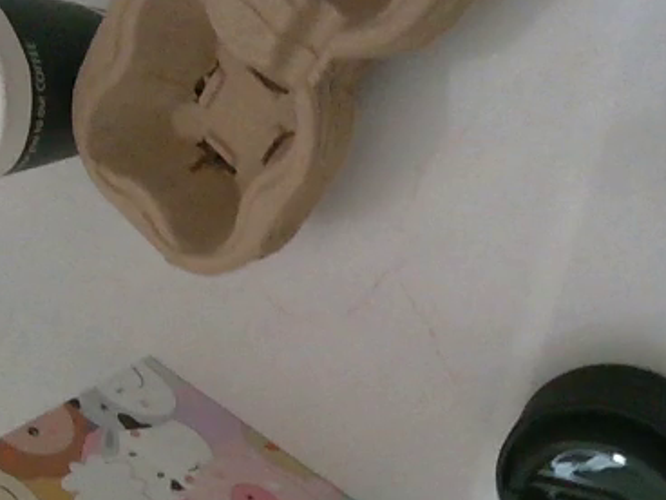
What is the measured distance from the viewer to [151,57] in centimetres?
29.0

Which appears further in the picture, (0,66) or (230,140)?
(230,140)

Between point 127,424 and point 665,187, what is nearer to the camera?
point 665,187

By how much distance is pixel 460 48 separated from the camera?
0.964ft

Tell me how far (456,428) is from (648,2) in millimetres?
198

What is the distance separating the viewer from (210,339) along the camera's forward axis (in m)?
0.393

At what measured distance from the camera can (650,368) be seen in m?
0.286

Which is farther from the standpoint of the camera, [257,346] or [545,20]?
[257,346]

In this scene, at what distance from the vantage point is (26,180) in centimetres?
43.1

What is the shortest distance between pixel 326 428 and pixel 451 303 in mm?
103

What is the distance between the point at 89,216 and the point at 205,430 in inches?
5.48

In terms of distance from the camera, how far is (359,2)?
25.1cm

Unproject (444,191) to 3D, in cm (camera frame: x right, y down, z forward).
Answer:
(4.9, -2.5, 31.0)

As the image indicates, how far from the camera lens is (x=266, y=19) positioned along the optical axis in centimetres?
25.0

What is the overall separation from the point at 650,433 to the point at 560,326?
6.2cm

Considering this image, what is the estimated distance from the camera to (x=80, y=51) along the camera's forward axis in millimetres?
308

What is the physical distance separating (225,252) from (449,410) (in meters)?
0.133

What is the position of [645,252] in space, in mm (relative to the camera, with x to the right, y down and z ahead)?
(124, 1, 277)

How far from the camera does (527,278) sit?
0.302 meters

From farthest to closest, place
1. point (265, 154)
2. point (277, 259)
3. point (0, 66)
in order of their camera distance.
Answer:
point (277, 259) → point (265, 154) → point (0, 66)

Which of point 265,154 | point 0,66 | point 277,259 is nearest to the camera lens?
point 0,66

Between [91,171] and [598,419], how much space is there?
0.745 ft

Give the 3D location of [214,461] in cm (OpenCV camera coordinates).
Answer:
(-6.1, 11.0, 36.5)
